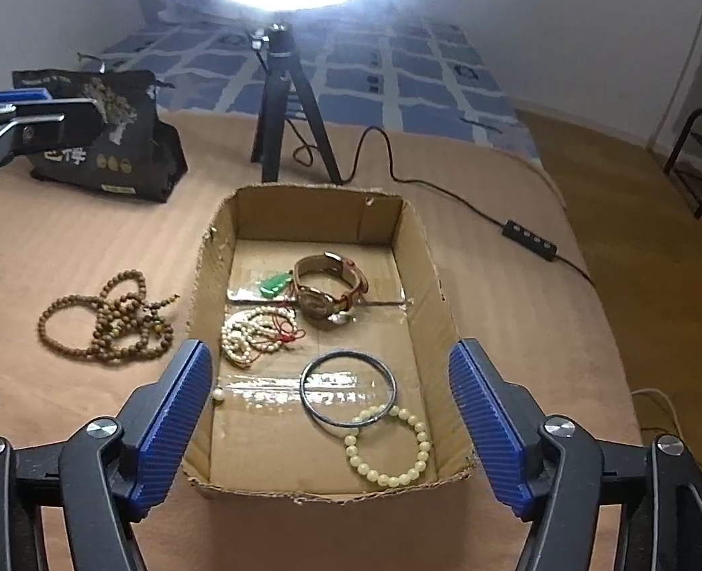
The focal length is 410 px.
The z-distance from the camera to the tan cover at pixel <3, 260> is 33 centimeters.
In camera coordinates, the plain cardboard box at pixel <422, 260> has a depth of 34 centimeters.
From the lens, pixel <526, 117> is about 153 centimeters away.
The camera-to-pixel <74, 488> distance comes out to 6 centimeters.
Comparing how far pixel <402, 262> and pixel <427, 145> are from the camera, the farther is pixel <427, 145>.
